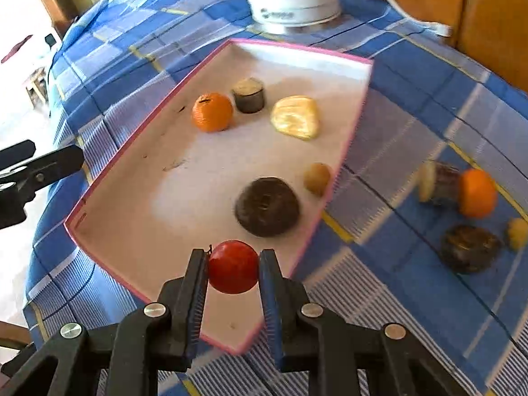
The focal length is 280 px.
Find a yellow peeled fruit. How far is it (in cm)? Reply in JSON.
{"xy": [295, 117], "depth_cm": 24.1}
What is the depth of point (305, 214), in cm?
20.8
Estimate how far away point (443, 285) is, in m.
0.15
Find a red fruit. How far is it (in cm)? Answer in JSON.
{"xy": [234, 266], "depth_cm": 11.8}
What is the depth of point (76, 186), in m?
0.29
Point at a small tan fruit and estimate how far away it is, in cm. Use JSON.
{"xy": [316, 178], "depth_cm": 20.3}
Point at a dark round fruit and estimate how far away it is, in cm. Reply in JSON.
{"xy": [266, 212], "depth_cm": 19.1}
